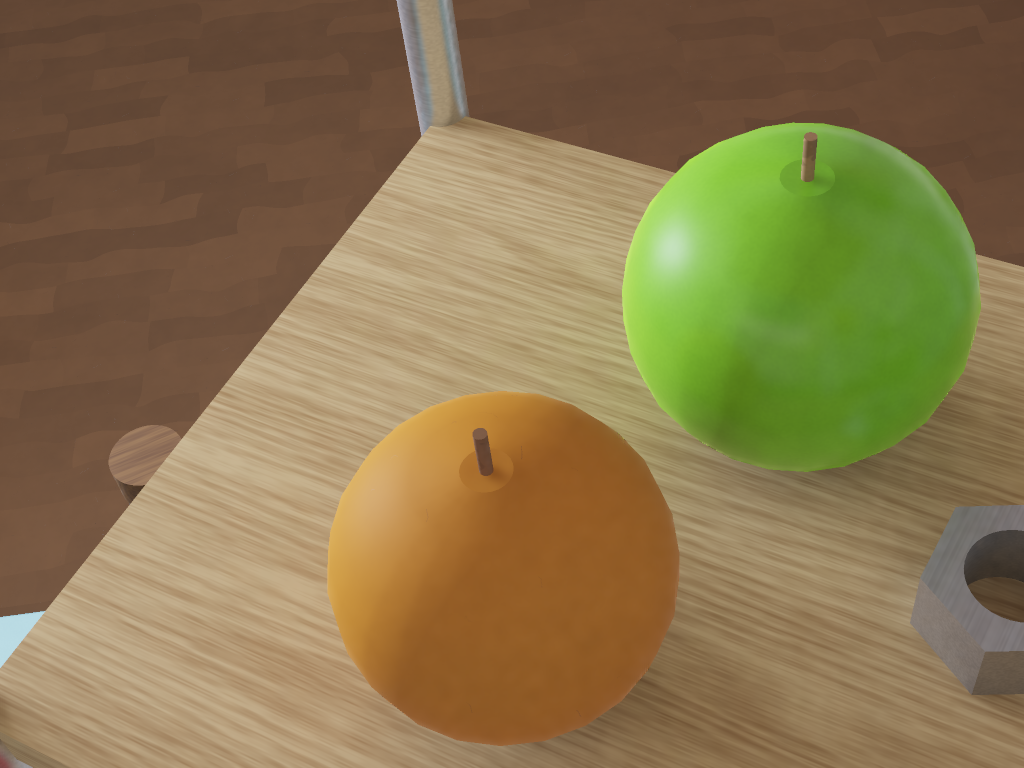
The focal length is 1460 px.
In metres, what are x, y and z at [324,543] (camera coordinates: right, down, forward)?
(-0.041, 0.034, 0.315)

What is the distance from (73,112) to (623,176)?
2520mm

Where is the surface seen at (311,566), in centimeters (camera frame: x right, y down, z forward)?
(-4.3, 3.9, 31.2)

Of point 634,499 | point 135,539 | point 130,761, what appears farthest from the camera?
point 135,539

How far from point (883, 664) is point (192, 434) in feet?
0.53

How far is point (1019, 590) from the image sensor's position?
29.2 centimetres

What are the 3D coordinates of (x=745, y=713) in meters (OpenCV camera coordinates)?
(0.045, 0.063, 0.281)

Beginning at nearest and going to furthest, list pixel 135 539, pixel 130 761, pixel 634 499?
pixel 634 499
pixel 130 761
pixel 135 539

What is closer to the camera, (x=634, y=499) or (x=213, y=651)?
(x=634, y=499)

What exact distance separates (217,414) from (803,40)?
246.4 centimetres

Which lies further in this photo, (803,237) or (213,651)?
(213,651)

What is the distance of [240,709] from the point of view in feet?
0.96

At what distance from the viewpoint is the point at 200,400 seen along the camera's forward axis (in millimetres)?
2230

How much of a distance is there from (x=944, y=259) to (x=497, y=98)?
240.1 centimetres

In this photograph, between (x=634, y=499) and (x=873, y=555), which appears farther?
(x=873, y=555)

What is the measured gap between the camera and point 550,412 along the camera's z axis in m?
0.26

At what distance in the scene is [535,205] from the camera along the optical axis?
1.236 ft

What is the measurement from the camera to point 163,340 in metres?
2.32

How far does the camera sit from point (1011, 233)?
2.29 metres

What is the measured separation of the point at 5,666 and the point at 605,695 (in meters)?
0.13

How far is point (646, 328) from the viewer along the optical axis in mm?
290

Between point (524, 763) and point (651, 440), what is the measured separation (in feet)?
0.27

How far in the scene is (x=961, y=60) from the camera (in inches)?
101.25
